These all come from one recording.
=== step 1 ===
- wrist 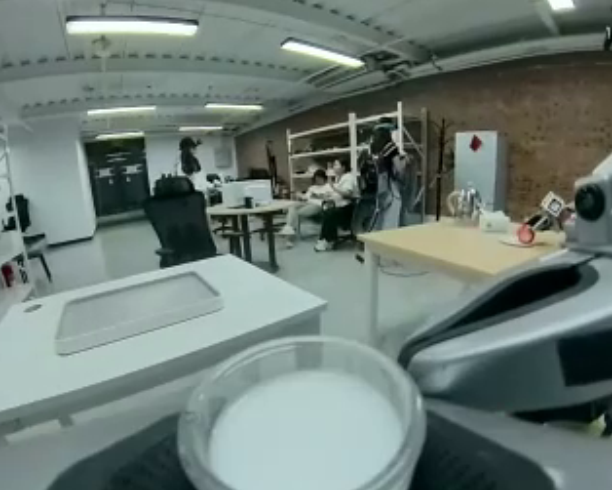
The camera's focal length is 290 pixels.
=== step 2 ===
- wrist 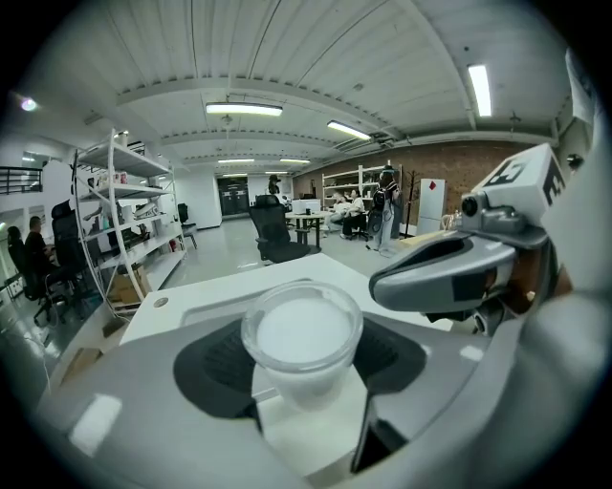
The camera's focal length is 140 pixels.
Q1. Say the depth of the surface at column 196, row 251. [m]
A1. 2.73 m

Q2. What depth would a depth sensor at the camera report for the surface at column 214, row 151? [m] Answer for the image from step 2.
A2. 3.55 m

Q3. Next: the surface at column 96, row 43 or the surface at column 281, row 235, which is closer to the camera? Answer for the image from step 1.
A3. the surface at column 96, row 43

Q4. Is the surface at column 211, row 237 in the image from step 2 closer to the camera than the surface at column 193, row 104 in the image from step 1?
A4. yes

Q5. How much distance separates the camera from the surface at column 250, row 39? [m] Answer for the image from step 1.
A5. 3.13 m

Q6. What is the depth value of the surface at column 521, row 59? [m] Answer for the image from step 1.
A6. 2.56 m

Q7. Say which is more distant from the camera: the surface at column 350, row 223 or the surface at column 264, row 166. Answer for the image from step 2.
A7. the surface at column 264, row 166

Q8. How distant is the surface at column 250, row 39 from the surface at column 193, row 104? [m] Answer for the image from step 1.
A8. 2.33 m

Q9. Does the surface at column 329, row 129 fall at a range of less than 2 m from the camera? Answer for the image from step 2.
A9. no

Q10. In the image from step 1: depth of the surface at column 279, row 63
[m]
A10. 3.97 m

